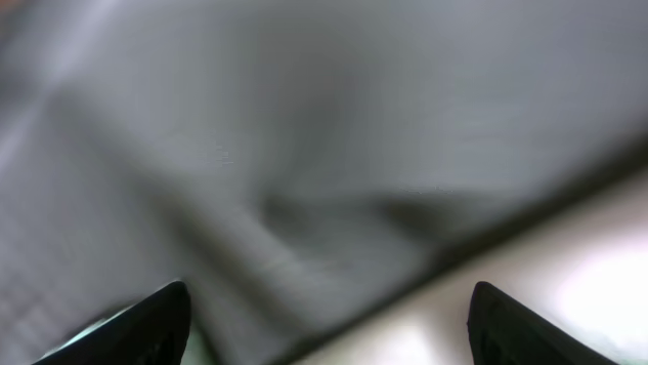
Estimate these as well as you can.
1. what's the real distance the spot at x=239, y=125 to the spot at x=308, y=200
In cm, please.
~4.0 cm.
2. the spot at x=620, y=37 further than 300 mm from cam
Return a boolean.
False
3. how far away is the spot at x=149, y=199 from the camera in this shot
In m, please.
~0.141 m.
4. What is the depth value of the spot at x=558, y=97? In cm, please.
~11.2 cm.
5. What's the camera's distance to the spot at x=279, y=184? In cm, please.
~13.1 cm.
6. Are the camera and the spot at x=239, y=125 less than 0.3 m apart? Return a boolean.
True
